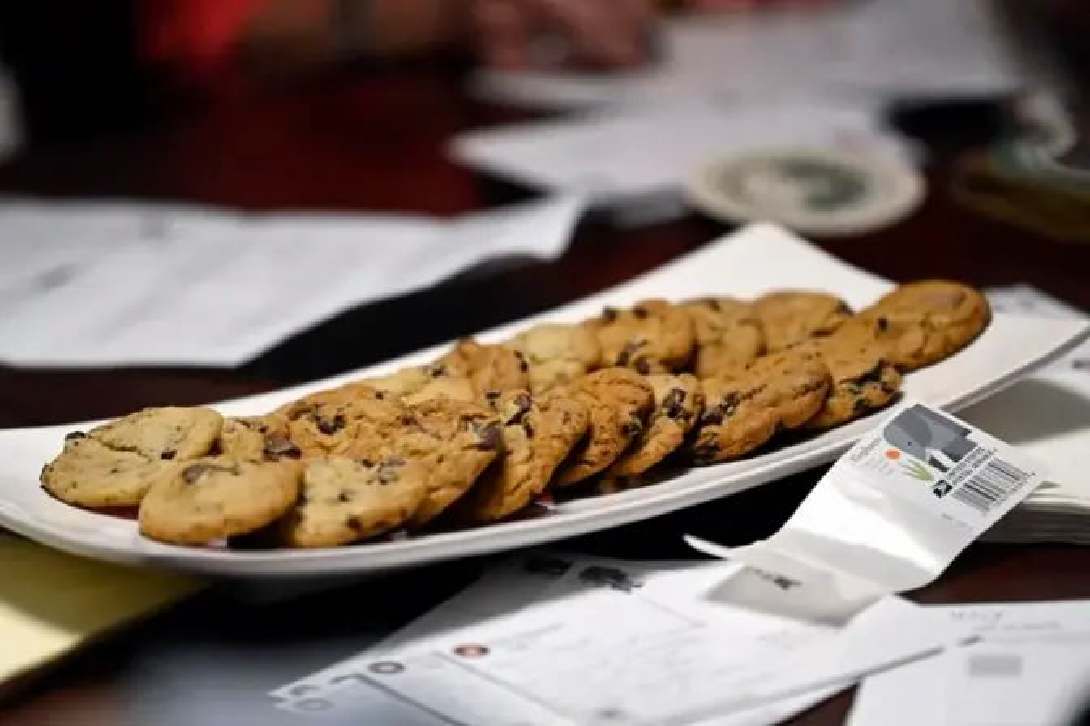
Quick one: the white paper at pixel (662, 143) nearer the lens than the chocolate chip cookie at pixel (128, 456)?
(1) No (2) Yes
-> (1) No
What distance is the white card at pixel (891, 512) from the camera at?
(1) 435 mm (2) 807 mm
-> (2) 807 mm
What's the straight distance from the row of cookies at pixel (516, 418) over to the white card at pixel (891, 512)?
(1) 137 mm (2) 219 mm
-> (1) 137 mm
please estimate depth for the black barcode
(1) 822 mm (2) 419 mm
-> (1) 822 mm
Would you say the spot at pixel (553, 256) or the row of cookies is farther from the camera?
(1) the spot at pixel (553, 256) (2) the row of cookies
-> (1) the spot at pixel (553, 256)
